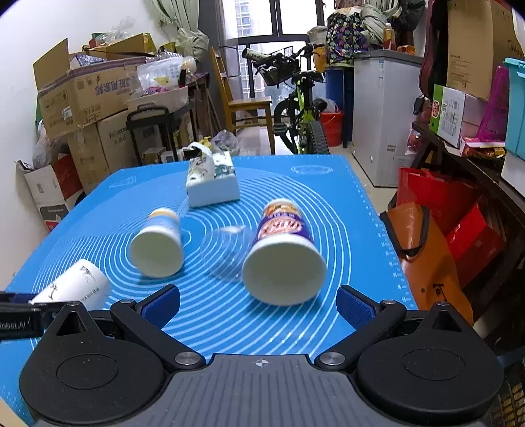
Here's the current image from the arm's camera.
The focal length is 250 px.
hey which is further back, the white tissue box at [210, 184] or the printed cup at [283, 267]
My answer is the white tissue box.
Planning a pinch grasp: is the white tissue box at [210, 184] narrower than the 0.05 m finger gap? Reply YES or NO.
NO
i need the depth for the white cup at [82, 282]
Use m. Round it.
Its depth is about 0.17 m.
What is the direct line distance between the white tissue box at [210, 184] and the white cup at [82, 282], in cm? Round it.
roughly 26 cm
